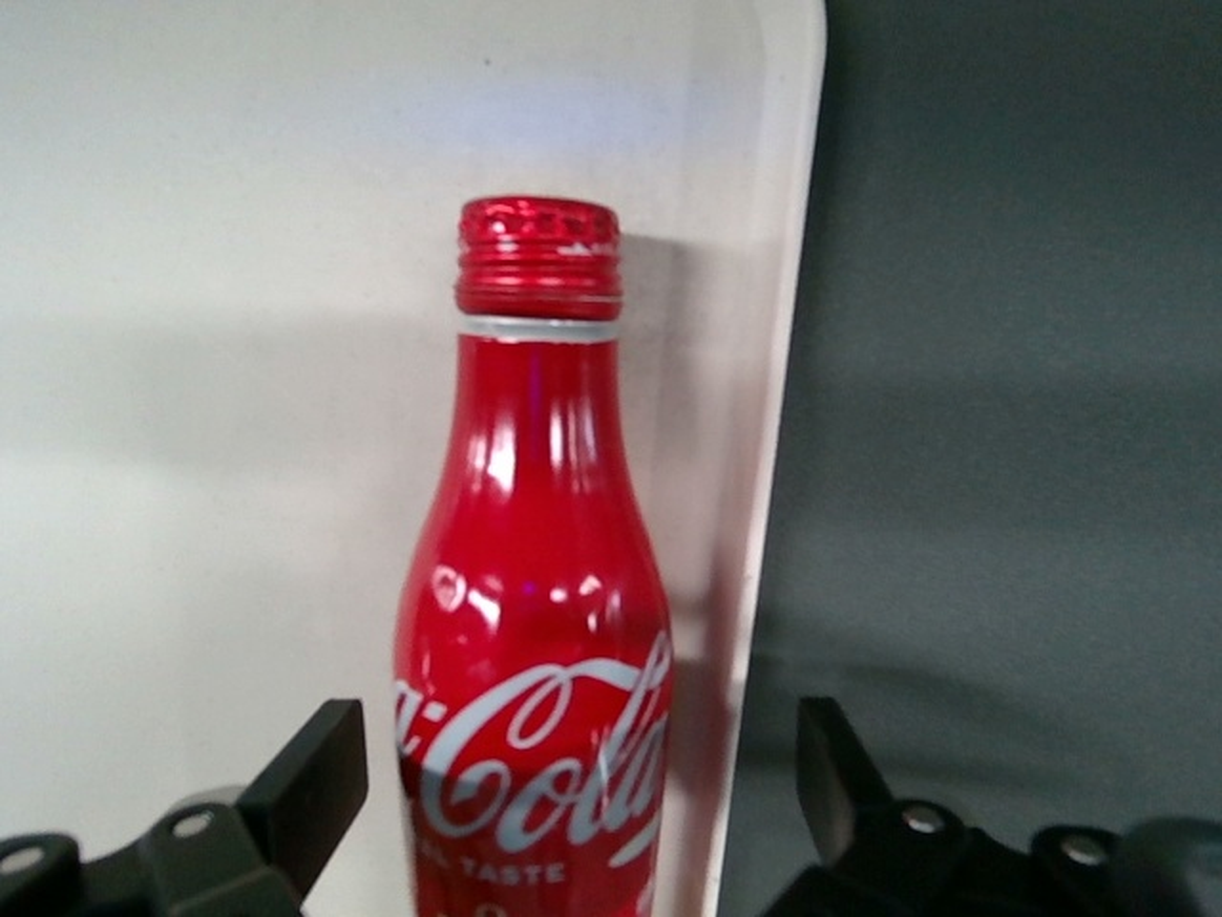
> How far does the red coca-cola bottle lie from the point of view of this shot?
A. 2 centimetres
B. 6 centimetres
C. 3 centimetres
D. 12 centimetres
D
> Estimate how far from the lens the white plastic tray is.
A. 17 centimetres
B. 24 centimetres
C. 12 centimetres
A
